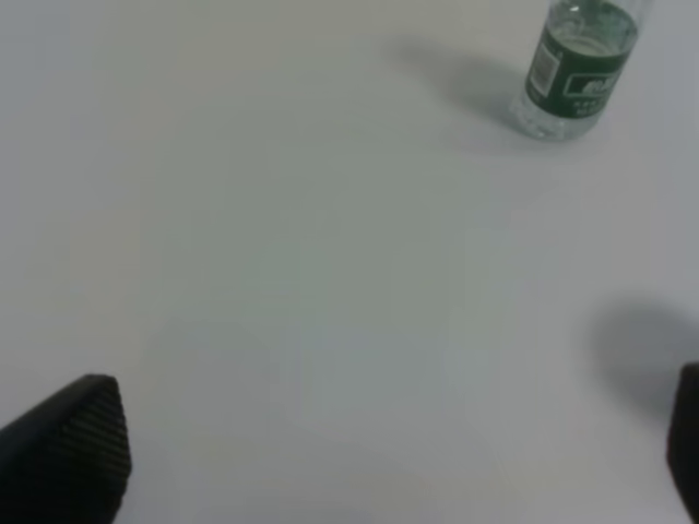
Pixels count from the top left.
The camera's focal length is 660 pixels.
The distance separating the surface at 387,99 and the bottle located at 573,72 is roughly 0.136 meters.
distance from the surface at 423,270 to the surface at 147,350 is roughly 0.165 meters
The bottle located at 573,72 lies at roughly 0.407 meters from the camera.
Measured from the camera, the surface at 366,74 is 0.501 meters away.
Comparing the surface at 366,465 with the surface at 387,99, the nearer to the camera is the surface at 366,465.
